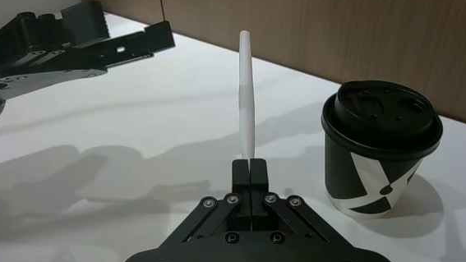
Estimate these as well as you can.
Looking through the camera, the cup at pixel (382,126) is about 23.7 centimetres away.
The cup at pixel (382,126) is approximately 8.6 centimetres in width.
